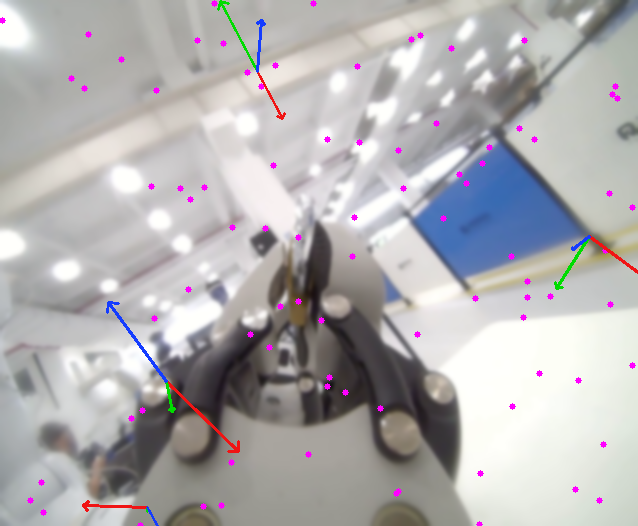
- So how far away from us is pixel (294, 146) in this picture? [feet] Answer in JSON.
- {"estimate_ft": 13.1}
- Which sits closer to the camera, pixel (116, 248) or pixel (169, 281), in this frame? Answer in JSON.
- {"estimate": "pixel (116, 248)"}
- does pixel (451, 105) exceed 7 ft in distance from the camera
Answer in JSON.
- {"estimate": true}
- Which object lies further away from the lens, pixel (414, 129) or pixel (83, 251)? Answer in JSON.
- {"estimate": "pixel (414, 129)"}
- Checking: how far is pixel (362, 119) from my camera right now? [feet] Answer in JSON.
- {"estimate_ft": 14.6}
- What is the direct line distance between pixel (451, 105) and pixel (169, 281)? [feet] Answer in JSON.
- {"estimate_ft": 20.6}
